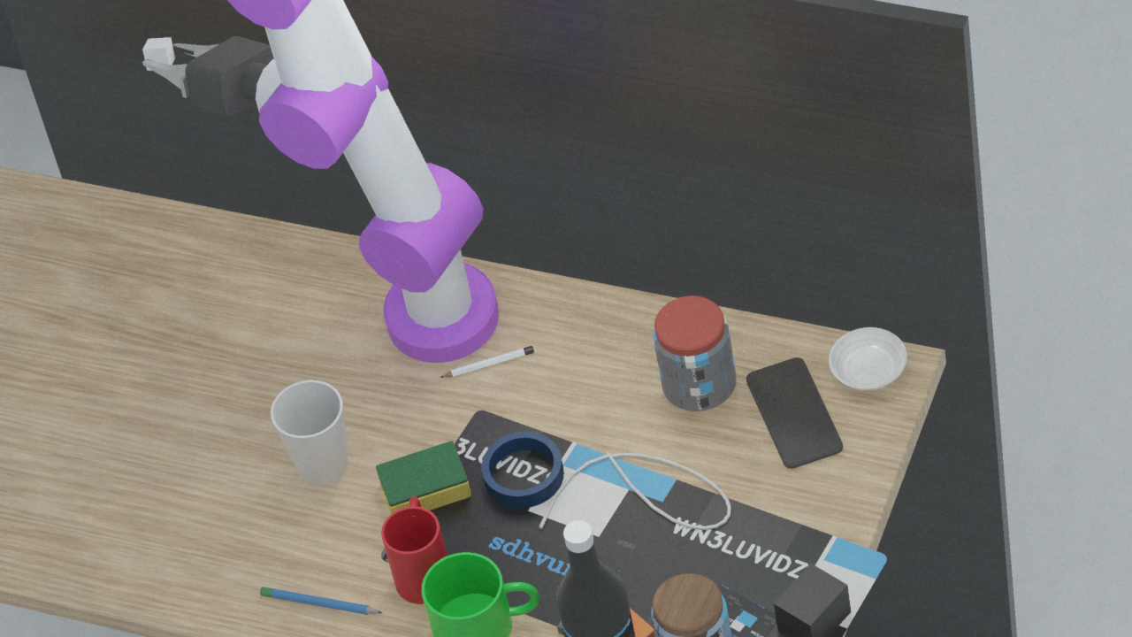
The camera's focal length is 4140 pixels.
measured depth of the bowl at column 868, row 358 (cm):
485
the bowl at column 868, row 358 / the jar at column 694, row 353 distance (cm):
23
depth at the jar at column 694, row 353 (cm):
476
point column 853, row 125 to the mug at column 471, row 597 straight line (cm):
70
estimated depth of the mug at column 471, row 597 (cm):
471
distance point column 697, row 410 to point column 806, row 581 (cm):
32
